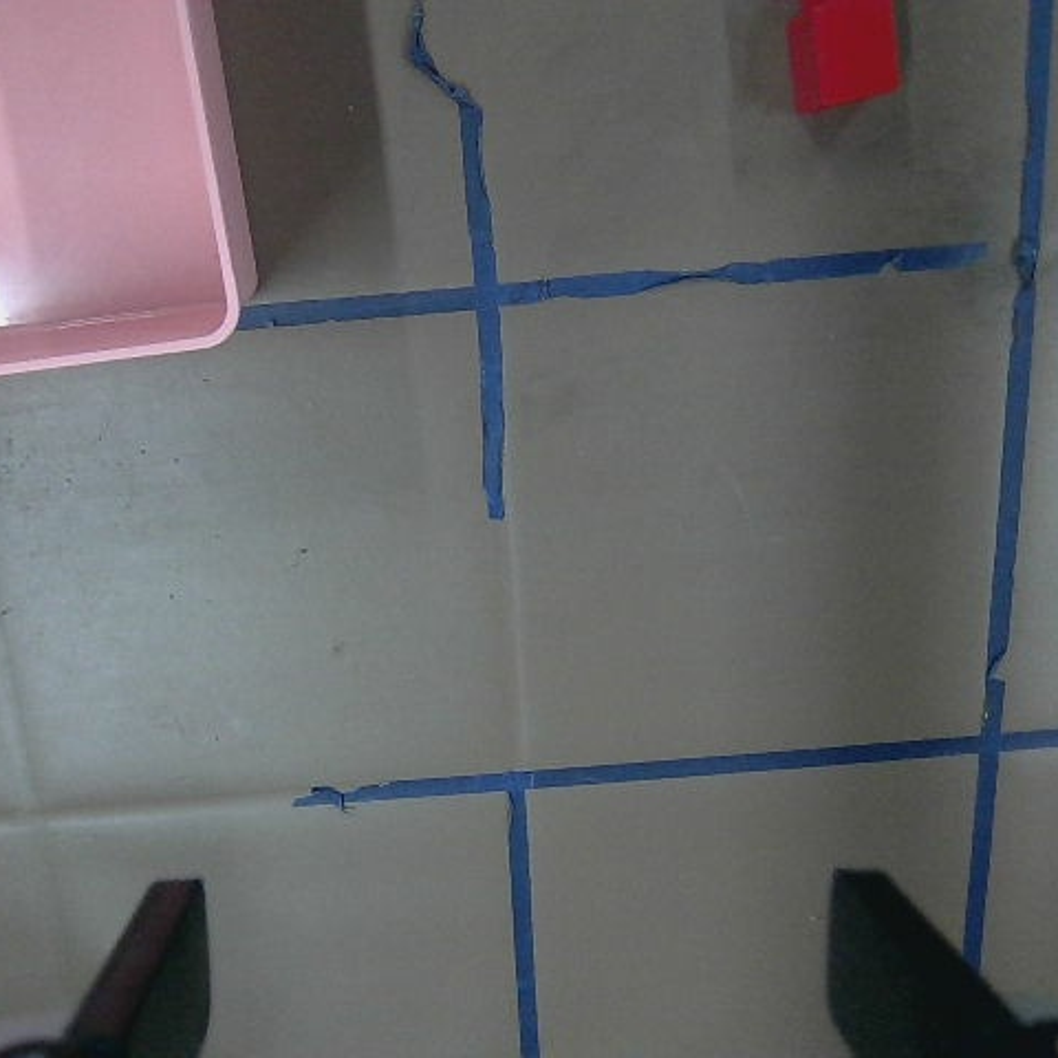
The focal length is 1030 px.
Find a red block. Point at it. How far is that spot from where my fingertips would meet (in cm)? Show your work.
Where the fingertips would meet: at (511, 898), depth ≈ 16.0 cm
Red block: at (845, 60), depth ≈ 39.9 cm
Forward = object depth - fingertip depth = 39.9 - 16.0 = 23.9 cm
Right of the fingertips ≈ 14.8 cm
Down from the fingertips ≈ -24.0 cm
Total distance = √(forward² + right² + down²) = √(23.9² + 14.8² + (-24.0)²) = 37.0 cm
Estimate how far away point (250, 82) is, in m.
0.428
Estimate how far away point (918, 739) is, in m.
0.514
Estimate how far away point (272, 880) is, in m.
0.535
